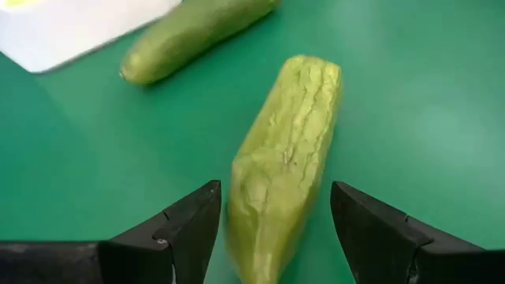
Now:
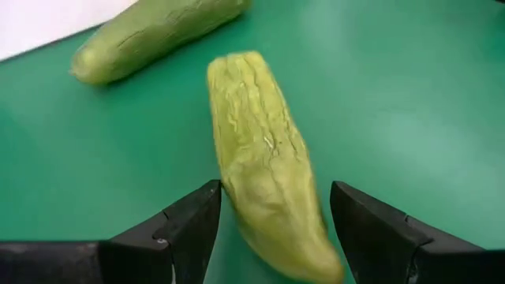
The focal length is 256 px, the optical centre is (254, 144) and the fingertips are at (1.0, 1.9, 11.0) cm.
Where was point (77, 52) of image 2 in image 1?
[126, 56]
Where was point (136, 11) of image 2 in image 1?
[178, 14]
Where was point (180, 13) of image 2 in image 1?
[216, 13]
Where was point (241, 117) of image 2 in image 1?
[281, 122]
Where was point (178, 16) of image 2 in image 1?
[215, 16]
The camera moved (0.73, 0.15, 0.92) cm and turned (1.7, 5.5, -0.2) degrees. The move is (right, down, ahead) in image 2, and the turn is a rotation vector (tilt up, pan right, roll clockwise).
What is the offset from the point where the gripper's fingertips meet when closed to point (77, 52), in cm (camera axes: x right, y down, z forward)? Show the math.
Same point in image 1: (126, 56)
Lens distortion: small
Without the rotation = (126, 56) rotated by (-1.7, -5.5, 0.2) degrees = (95, 59)
Shift in x = 95 − 77 = 18 px
Pixels from centre = 95 − 254 = -159 px
Depth = (focal length × move right − pixels from centre × move ahead) ÷ shift = (256 × 0.73 − (-159) × 0.92) ÷ 18 = (186.88 − (-146.28)) ÷ 18 = 333.16 ÷ 18 = 18.5 cm
Right of the camera ≈ -13.0 cm
Down from the camera ≈ -6.7 cm
Offset = (right, down, depth) − fingertips = (-13.0, -6.7, 18.5) − (1.0, 1.9, 11.0) = (-14.0, -8.6, 7.5) cm
Between the fingers? no
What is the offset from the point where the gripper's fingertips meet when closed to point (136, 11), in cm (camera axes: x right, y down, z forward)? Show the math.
Same point in image 1: (178, 14)
Lens distortion: small, but there's too little parallax to triangulate reliably
Estimated depth ≈ 18.7 cm
Right of the camera ≈ -8.8 cm
Down from the camera ≈ -9.8 cm
Offset = (right, down, depth) − fingertips = (-8.8, -9.8, 18.7) − (1.0, 1.9, 11.0) = (-9.8, -11.7, 7.7) cm
Between the fingers? no
